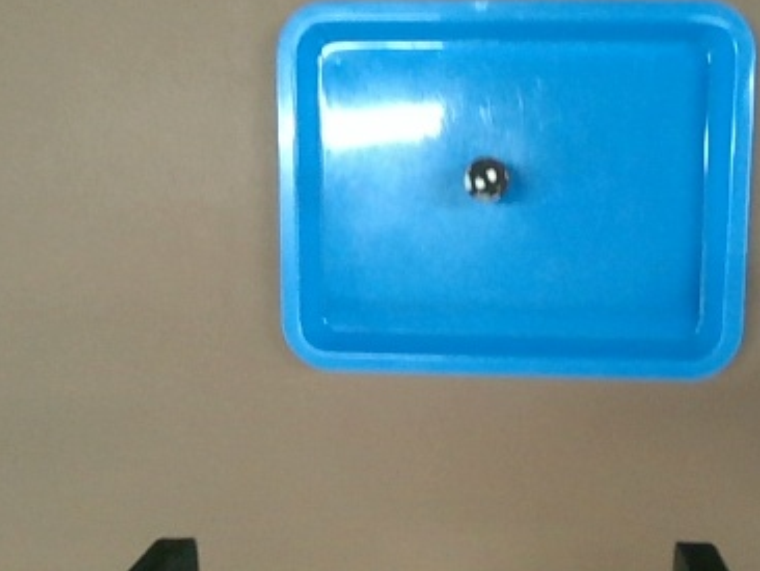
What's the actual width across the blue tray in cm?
33.4 centimetres.

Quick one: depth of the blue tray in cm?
60.2 centimetres.

